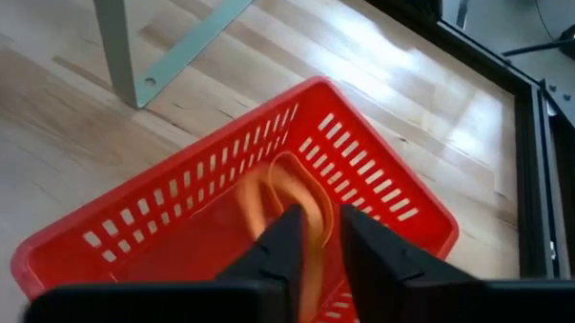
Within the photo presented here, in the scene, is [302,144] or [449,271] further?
[302,144]

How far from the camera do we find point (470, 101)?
0.306 meters

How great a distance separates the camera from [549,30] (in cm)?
263.9

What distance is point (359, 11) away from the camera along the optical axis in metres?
0.306

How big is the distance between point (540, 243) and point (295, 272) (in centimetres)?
25.6

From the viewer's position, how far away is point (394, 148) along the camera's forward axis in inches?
9.65

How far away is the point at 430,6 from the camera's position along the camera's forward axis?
310 mm

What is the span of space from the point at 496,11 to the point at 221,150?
308.7 cm

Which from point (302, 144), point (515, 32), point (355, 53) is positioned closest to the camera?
point (302, 144)

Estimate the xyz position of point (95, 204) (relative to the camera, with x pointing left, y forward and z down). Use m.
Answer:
(0.067, 0.109, 0.015)

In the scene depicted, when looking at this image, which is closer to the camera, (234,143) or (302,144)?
(234,143)

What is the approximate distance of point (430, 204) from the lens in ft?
0.528

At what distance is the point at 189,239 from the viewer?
167 millimetres

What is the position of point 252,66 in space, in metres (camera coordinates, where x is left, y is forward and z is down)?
(0.026, 0.233, -0.071)

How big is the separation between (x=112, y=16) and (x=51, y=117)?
3.18 inches

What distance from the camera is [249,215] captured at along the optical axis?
0.597 ft

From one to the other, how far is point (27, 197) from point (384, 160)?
18.2cm

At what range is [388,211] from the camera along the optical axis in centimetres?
18.1

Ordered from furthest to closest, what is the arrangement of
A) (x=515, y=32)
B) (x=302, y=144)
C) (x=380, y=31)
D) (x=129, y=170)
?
(x=515, y=32), (x=380, y=31), (x=302, y=144), (x=129, y=170)

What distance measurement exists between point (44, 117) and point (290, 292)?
178mm

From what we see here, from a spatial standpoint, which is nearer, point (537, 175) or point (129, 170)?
point (129, 170)

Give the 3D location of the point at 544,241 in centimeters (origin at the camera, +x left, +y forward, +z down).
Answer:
(-19.9, 23.0, 6.2)

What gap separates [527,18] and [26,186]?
3.515 meters
